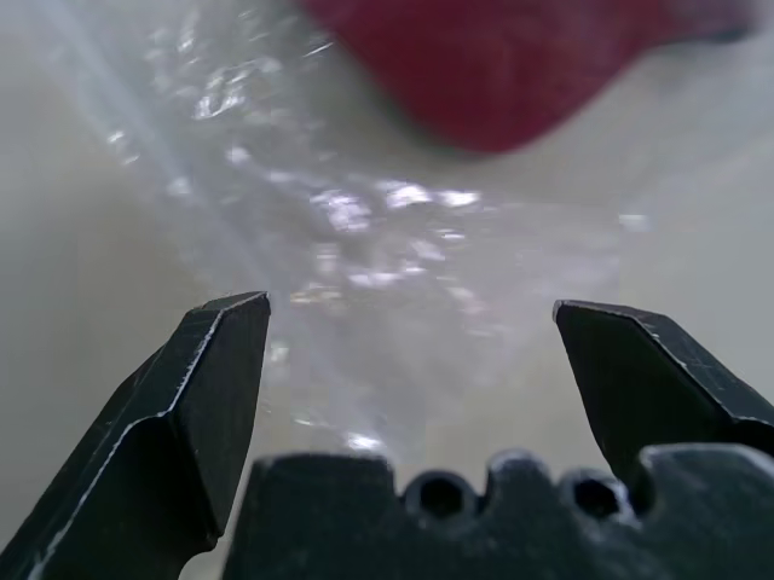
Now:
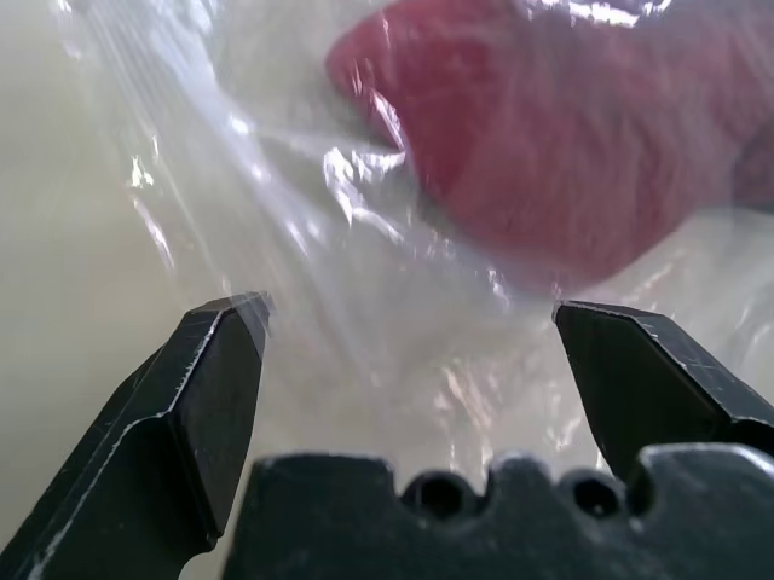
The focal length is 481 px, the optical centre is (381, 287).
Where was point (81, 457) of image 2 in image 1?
on the gripper
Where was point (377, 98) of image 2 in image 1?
out of view
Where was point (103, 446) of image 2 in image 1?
on the gripper
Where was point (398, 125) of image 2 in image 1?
out of view
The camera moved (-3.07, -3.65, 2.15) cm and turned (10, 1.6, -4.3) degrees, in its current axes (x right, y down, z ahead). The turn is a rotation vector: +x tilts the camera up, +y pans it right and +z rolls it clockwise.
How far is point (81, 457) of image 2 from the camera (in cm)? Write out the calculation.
In image 1: it moves with the camera, so can't triangulate
Estimated depth ≈ 5.4 cm
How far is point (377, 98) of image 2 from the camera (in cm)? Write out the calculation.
In image 1: out of view, so can't triangulate
Estimated depth ≈ 14.4 cm
